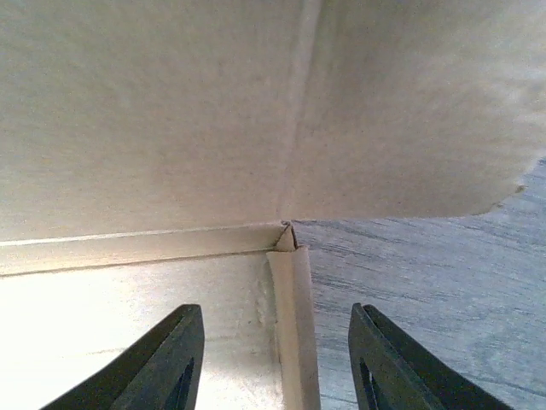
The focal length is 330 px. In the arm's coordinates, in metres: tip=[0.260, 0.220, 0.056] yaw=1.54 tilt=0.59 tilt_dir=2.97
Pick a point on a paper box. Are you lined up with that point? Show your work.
Paper box: at (171, 128)
Where the gripper would land: (266, 302)
Gap right in the image ≈ -0.022 m
Gap up in the image ≈ 0.041 m
Image right, in the arm's axes = (cos(yaw), sin(yaw)) = (cos(1.54), sin(1.54)) = (0.031, 1.000)
Image up, in the arm's axes = (-sin(yaw), cos(yaw)) = (-1.000, 0.031)
Move = gap right · image right + gap up · image up = -0.022 · (0.031, 1.000) + 0.041 · (-1.000, 0.031) = (-0.042, -0.021) m
New position = tip + move = (0.260, 0.220) + (-0.042, -0.021) = (0.218, 0.199) m
Distance to move = √((-0.042)² + (-0.021)²) = 0.047 m
Lined up (within 0.02 m)? 0.047 ≥ 0.02, so no
